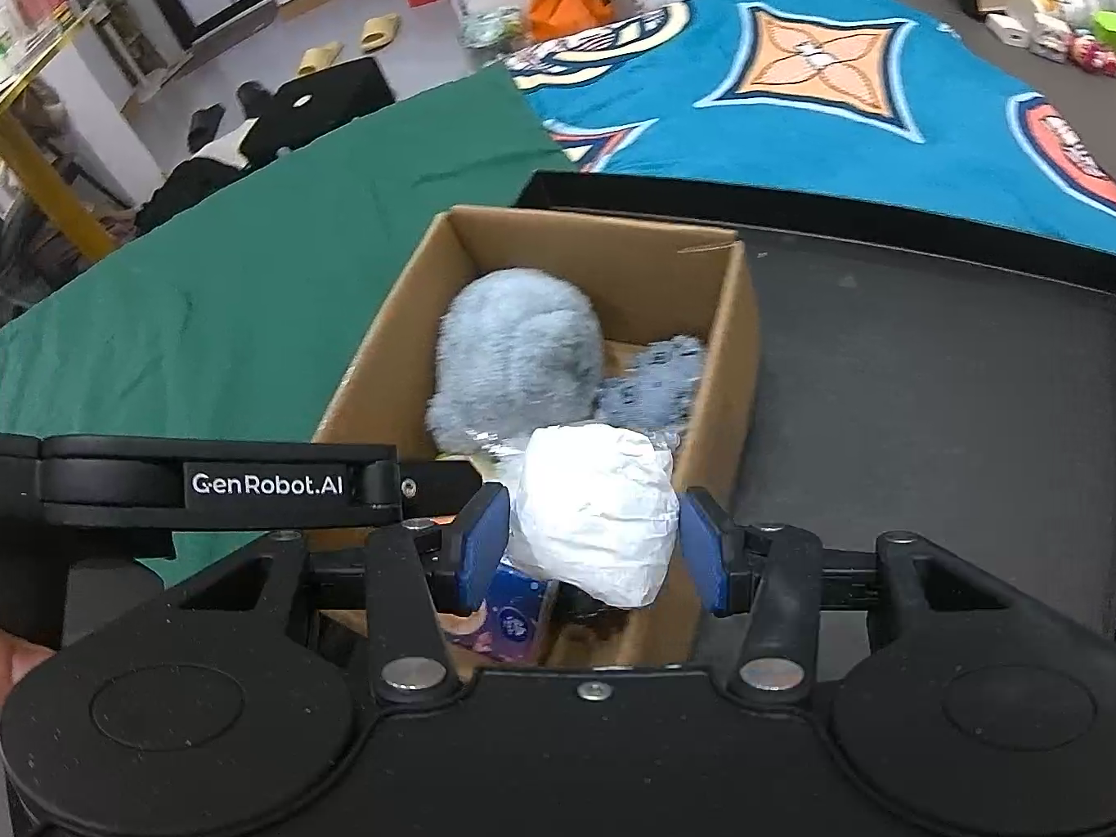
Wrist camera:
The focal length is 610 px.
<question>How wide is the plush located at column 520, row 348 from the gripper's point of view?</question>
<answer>Approx. 8.1 centimetres.</answer>
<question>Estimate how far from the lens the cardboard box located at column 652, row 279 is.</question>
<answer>Approx. 29.0 centimetres.</answer>
